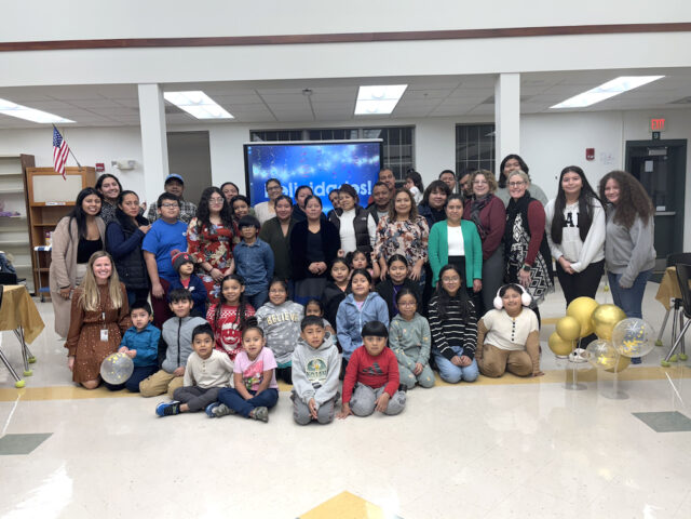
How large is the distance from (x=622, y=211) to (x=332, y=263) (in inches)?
85.4

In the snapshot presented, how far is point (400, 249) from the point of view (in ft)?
12.7

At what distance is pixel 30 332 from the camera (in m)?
4.04

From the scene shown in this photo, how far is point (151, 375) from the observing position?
11.7 ft

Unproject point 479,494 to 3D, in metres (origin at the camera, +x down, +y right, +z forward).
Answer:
(1.00, 0.57, 2.14)

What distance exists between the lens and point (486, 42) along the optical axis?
16.0 feet

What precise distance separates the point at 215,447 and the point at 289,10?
404 centimetres

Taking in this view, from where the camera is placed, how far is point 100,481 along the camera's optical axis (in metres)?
2.35

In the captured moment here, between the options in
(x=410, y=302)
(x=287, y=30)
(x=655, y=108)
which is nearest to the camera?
(x=410, y=302)

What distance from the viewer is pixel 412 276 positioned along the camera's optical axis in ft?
12.7

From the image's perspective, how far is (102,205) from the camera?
4008mm

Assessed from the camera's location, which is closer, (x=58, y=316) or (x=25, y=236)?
(x=58, y=316)

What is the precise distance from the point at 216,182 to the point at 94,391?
5592 millimetres

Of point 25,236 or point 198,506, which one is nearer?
point 198,506

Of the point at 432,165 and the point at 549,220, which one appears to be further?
the point at 432,165

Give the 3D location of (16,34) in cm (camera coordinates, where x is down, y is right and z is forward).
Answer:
(-214, -313, 479)

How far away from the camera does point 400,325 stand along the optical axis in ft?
11.5

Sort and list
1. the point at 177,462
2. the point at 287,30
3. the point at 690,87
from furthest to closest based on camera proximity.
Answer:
1. the point at 690,87
2. the point at 287,30
3. the point at 177,462

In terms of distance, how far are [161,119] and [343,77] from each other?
6.07ft

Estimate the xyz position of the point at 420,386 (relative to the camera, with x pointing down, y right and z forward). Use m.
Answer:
(0.88, 0.52, 3.48)

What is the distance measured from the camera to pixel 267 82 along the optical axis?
16.5 ft

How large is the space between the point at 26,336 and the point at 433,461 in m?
3.38

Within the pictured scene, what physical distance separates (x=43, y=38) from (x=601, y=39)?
5355 millimetres
